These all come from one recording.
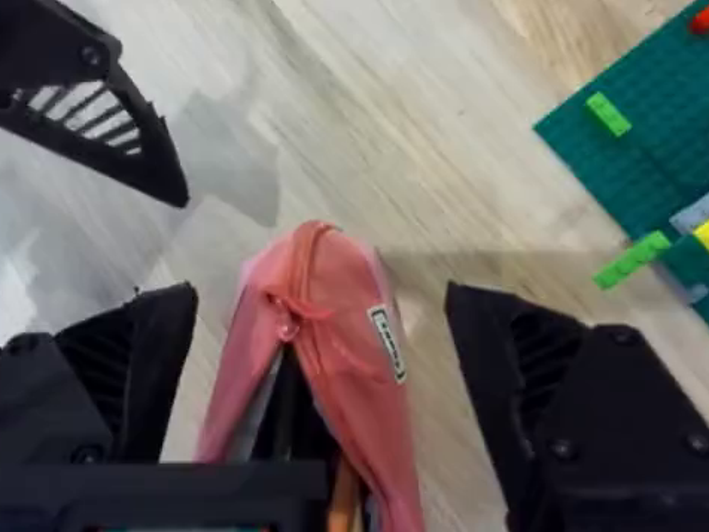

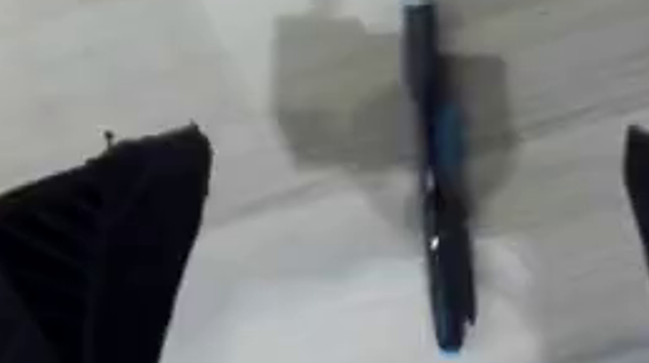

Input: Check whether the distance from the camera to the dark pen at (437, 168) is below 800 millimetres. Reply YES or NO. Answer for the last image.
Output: YES
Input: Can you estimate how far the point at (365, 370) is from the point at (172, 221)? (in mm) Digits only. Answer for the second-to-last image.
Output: 164
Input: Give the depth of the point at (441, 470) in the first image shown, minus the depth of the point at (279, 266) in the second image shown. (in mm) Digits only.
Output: -64
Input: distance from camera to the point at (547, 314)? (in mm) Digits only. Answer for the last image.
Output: 342
